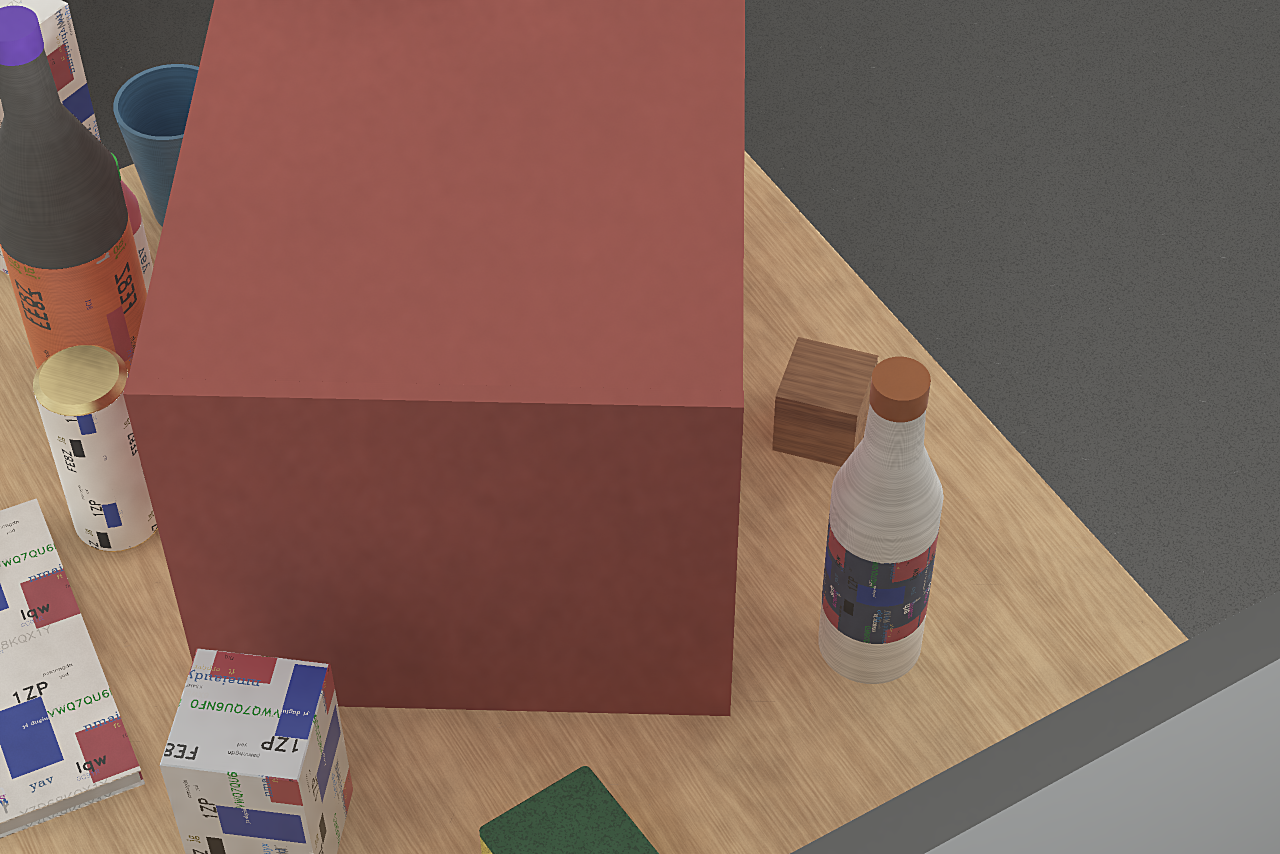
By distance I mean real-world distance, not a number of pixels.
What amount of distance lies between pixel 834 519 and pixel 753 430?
0.21 metres

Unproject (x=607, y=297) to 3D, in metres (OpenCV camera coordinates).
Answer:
(-0.016, -0.065, 1.195)

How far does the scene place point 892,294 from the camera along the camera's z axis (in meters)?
2.70

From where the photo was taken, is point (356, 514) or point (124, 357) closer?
point (356, 514)

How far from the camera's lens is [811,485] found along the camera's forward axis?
1461mm

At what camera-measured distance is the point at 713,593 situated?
126.3 cm

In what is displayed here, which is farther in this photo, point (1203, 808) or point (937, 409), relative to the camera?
point (937, 409)

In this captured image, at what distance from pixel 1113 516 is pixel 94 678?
1.40 metres

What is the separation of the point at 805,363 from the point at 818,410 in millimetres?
36

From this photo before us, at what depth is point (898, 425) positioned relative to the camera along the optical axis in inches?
47.83

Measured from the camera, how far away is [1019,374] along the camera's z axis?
103.33 inches

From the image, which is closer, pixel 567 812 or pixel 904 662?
pixel 567 812

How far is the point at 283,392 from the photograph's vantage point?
3.788ft

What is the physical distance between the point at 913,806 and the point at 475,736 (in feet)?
2.20

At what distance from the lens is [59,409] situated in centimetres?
132.9

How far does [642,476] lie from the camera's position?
1190 millimetres

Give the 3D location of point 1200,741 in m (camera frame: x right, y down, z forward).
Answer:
(0.176, 0.099, 0.746)
